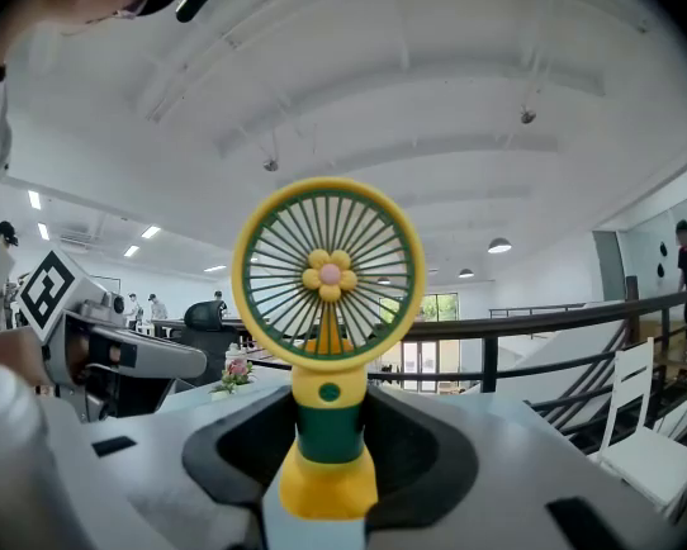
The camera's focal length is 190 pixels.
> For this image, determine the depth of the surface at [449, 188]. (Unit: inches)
150.5 in
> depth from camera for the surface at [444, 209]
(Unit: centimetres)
437.5 cm
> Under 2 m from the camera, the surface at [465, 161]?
nope
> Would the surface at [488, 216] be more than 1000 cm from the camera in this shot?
nope
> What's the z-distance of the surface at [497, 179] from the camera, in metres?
3.314 m
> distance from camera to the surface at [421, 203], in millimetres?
4186 mm
